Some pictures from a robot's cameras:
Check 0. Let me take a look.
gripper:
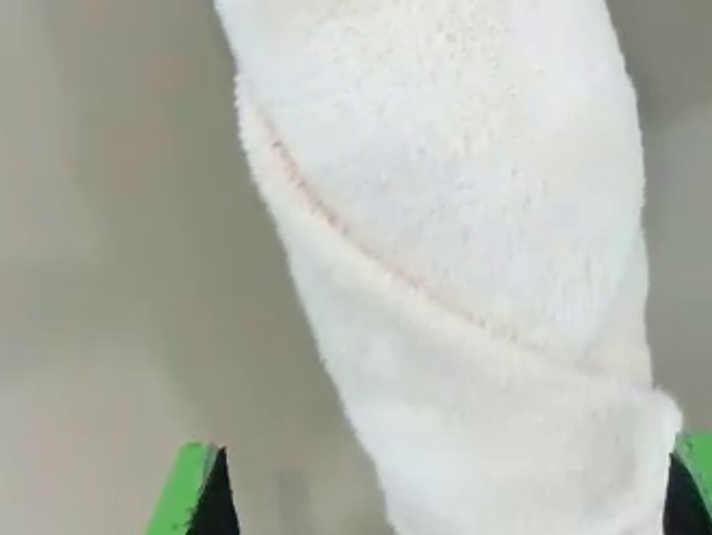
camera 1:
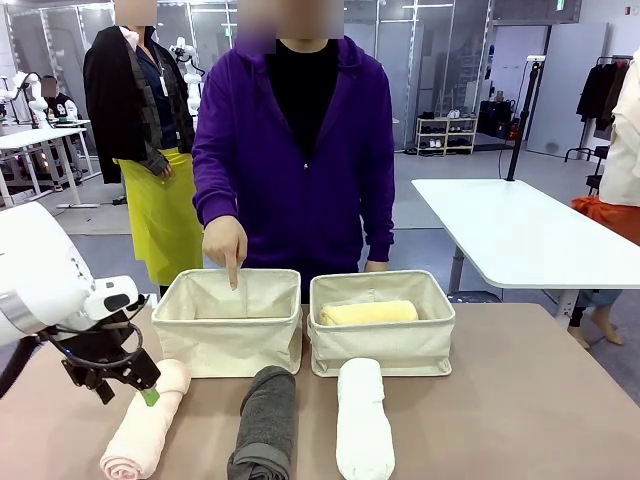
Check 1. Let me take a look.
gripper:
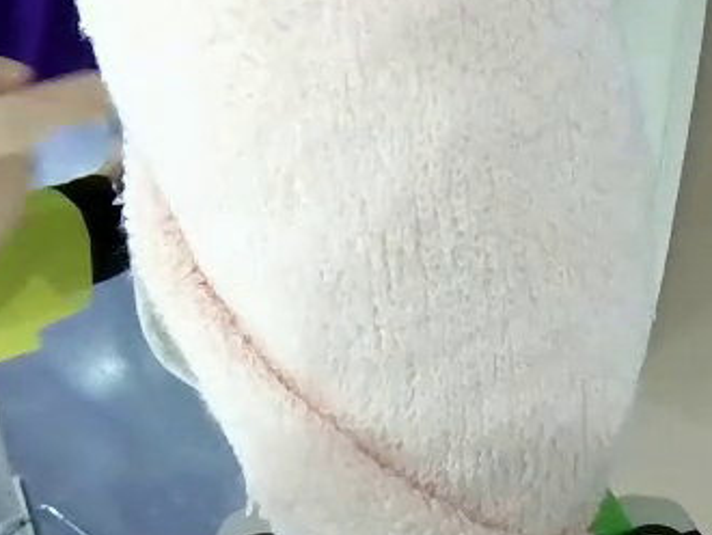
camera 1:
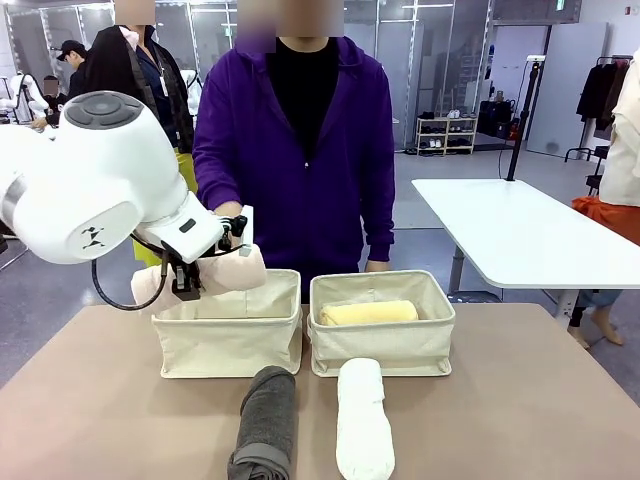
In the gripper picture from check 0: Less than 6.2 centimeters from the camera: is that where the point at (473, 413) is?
no
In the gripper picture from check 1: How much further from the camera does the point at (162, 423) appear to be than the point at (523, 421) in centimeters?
208.7 centimeters
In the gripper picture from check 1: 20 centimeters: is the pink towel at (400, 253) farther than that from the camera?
no
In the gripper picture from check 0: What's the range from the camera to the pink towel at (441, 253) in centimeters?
13.8 centimeters
